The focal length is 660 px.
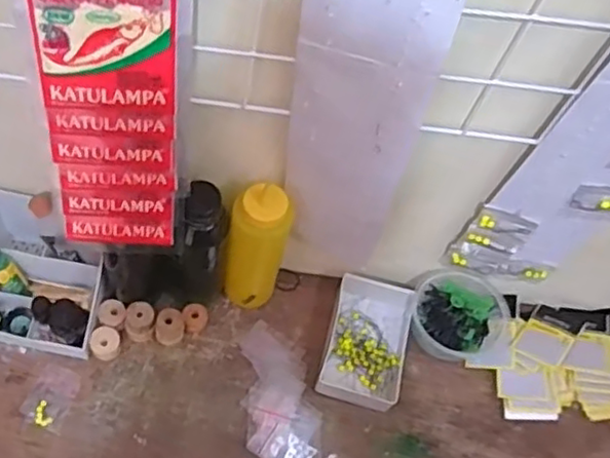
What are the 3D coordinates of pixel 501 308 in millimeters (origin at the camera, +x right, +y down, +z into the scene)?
(206, 90, 764)

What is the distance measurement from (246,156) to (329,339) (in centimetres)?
25.1

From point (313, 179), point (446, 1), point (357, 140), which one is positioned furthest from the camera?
point (313, 179)

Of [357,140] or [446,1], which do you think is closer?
[446,1]

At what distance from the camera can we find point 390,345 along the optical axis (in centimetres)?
76.7

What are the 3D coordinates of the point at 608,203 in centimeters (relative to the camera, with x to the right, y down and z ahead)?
(24.5, -1.7, 61.0)

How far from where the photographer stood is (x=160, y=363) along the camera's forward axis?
28.15 inches

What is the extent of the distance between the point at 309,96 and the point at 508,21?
0.14m

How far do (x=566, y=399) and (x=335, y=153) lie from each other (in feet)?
1.29

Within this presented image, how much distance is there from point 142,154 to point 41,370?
30.6cm

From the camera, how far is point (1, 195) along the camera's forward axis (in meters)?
0.71

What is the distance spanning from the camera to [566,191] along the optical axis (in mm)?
603

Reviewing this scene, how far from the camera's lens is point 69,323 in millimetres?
659

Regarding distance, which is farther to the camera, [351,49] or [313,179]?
[313,179]

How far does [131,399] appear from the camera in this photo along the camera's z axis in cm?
68.7

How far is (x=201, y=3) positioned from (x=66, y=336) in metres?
0.38

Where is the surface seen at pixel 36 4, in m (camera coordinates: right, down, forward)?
(-0.179, -0.149, 0.426)

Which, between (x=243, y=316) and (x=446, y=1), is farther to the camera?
(x=243, y=316)

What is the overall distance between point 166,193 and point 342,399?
312 millimetres

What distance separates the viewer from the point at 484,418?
0.75 metres

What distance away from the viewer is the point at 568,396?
2.473ft

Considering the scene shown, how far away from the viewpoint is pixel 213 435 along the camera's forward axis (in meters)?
0.69

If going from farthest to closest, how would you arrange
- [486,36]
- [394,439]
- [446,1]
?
[394,439] → [486,36] → [446,1]
